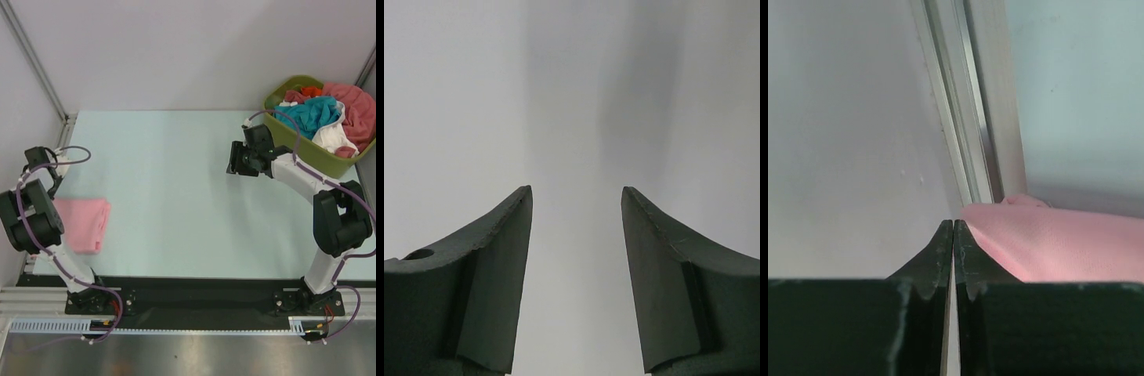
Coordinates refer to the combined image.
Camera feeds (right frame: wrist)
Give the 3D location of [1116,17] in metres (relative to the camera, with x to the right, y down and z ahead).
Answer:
(0.053, -0.056, 0.098)

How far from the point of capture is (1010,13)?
113 mm

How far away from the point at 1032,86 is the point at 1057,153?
0.03m

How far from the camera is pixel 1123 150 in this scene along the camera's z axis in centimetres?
11.9

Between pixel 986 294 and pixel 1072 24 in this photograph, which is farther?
pixel 1072 24

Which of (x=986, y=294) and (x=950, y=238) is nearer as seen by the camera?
(x=986, y=294)

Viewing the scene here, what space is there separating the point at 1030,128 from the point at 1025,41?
1.41 inches

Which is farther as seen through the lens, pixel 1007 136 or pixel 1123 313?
pixel 1007 136

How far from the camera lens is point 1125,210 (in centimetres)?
13.1

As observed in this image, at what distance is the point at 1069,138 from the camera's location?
128mm

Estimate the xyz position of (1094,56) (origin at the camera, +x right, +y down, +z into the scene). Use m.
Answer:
(0.050, -0.047, 0.107)

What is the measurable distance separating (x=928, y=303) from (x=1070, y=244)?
0.11 metres

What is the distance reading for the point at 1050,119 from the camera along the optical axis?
127mm

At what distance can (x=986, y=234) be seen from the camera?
148mm

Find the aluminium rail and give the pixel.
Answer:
(977, 102)

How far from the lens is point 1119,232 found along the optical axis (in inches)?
4.82

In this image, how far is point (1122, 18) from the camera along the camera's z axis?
9.7 cm

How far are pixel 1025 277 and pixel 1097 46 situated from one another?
0.10 meters
